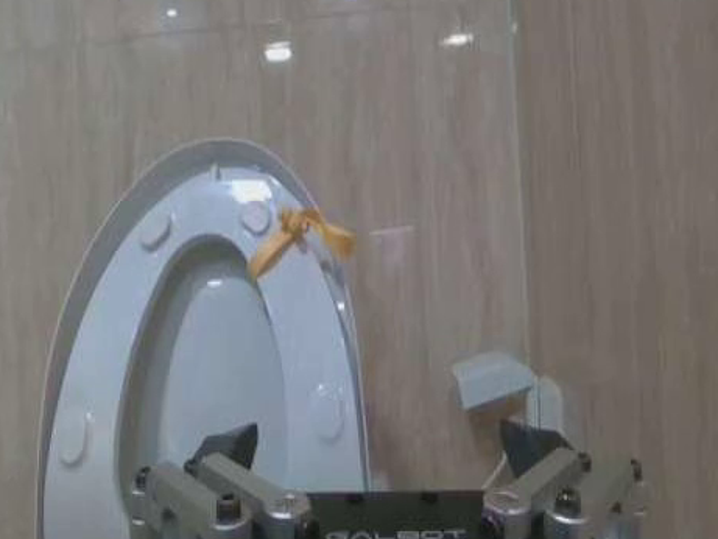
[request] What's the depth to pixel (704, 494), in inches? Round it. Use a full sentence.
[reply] The z-distance from the camera to pixel (704, 494) is 17 in.
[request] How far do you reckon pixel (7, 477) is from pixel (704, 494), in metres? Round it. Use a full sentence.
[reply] The Euclidean distance from pixel (7, 477) to pixel (704, 494) measures 1.09 m.
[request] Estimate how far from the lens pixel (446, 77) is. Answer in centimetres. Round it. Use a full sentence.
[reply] Along the camera's viewing axis, pixel (446, 77) is 94 cm out.
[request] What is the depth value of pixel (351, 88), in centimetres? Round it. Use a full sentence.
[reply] Relative to the camera, pixel (351, 88) sits at a depth of 94 cm.
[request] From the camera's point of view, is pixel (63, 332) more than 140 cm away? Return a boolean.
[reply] false
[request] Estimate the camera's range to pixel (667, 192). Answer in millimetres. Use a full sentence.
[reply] From the viewpoint of this photo, pixel (667, 192) is 480 mm away.
